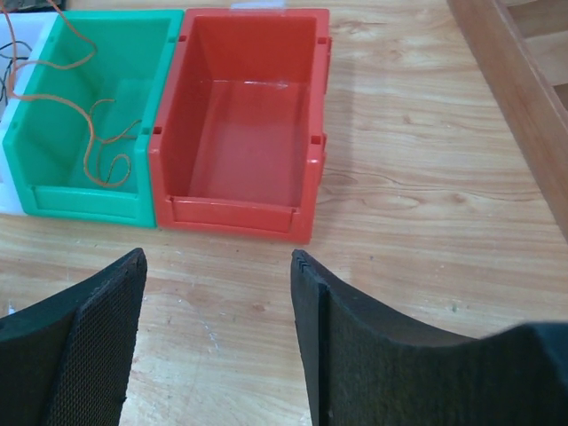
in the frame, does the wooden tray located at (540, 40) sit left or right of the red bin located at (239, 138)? Right.
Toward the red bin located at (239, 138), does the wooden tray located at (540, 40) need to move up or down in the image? Down.
